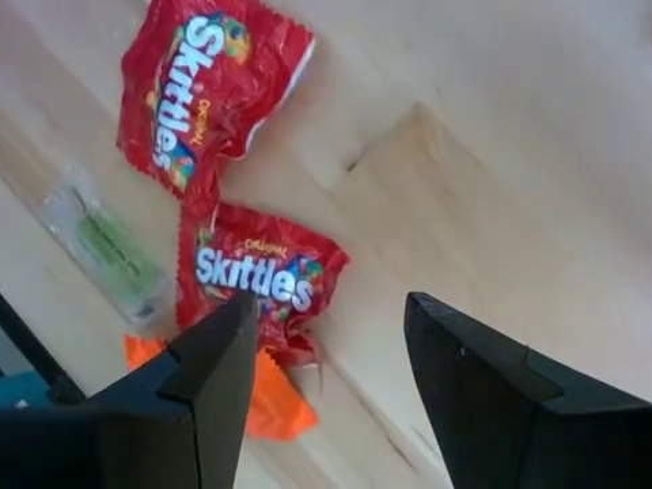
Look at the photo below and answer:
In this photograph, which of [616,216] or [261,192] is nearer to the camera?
[616,216]

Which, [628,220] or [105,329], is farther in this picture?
[105,329]

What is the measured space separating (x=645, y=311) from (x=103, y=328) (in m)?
0.23

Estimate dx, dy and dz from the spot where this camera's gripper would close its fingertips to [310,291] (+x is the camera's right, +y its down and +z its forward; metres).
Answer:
(-0.010, -0.001, 0.051)

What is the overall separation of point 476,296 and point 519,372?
87 mm

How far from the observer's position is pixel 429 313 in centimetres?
9.1

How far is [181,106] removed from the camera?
0.15m

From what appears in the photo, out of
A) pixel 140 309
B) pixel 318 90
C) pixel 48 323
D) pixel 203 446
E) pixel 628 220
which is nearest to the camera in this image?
pixel 203 446

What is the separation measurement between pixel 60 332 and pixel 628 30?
0.890 feet

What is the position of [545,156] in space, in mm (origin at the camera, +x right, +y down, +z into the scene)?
(65, -26, 134)

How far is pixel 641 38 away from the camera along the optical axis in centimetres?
12.0

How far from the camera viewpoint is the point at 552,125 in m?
0.13

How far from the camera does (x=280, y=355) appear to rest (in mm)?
176

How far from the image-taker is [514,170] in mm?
138

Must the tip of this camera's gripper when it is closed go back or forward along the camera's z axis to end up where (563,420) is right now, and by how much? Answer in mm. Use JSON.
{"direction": "back", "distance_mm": 55}

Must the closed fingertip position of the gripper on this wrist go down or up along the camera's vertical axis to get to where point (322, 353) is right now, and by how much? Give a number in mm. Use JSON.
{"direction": "down", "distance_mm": 26}

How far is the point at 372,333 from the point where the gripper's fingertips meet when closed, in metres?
0.06

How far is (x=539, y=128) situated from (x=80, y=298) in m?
0.22

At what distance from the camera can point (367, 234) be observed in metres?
0.16

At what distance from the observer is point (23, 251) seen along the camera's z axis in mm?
226

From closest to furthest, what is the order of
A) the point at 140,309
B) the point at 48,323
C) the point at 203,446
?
1. the point at 203,446
2. the point at 140,309
3. the point at 48,323

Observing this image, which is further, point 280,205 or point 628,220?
point 280,205

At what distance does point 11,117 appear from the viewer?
204 millimetres

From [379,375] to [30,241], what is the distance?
19.0cm

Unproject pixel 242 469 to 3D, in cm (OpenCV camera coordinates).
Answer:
(-4.1, 10.9, 21.2)

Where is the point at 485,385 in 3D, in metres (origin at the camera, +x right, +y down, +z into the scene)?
(0.025, 0.022, 0.071)

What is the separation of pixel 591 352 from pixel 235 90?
14.3 cm
